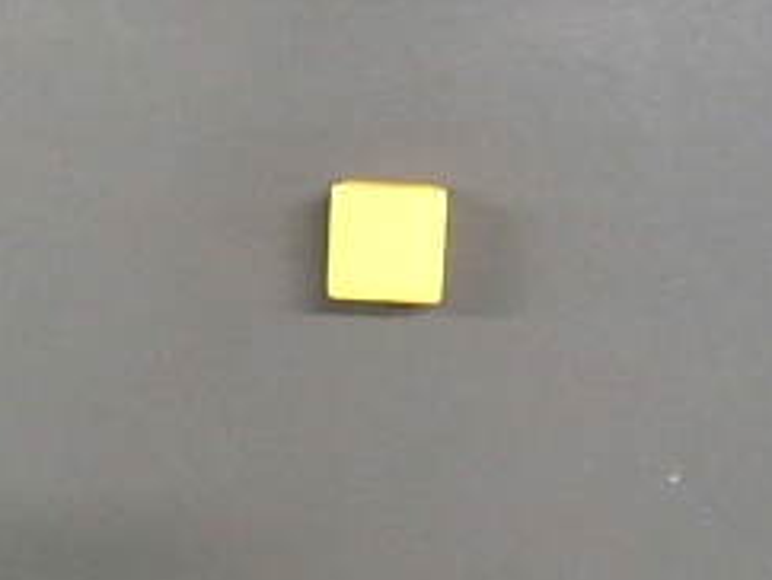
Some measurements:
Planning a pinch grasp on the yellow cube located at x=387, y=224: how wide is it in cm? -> 5.0 cm
